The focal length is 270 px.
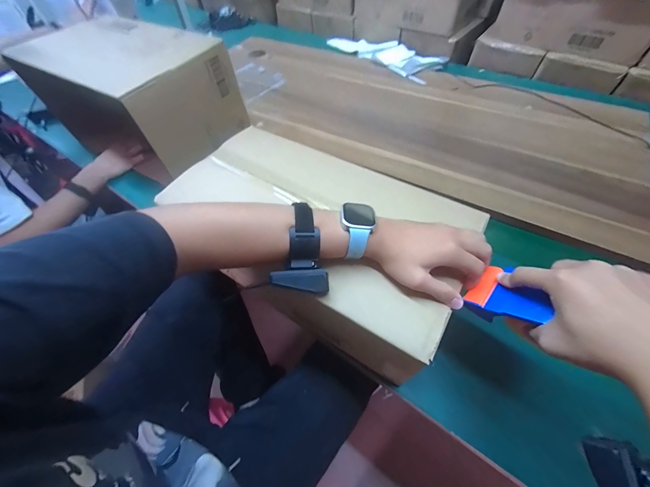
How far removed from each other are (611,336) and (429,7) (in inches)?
51.76

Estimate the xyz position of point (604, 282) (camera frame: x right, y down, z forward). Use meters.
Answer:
(0.234, 0.033, 0.230)

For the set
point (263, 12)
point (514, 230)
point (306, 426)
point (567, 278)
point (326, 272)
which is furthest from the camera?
point (263, 12)

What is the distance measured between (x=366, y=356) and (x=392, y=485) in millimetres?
798

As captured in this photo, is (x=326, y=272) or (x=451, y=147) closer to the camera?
(x=326, y=272)

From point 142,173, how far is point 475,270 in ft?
2.819

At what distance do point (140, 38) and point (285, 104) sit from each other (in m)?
0.393

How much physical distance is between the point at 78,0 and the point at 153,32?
568mm

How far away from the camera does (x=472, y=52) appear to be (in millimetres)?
1094

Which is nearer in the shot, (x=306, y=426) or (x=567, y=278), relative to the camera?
(x=567, y=278)

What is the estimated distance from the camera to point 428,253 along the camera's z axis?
1.044 feet

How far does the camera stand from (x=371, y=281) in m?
0.352

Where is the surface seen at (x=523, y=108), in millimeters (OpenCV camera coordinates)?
(590, -402, 813)

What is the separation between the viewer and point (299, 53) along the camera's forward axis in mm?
1080

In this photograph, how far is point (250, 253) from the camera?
0.307m

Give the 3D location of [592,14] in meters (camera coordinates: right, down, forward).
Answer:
(0.847, -0.726, 0.866)

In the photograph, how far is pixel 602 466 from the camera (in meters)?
0.201

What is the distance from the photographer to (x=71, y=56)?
659 millimetres

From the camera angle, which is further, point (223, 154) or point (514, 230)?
point (514, 230)

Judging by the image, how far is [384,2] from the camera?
1.155m

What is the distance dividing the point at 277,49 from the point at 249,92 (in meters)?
0.348

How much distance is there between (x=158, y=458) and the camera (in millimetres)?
372

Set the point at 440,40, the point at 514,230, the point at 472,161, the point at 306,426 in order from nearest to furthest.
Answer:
the point at 306,426, the point at 514,230, the point at 472,161, the point at 440,40
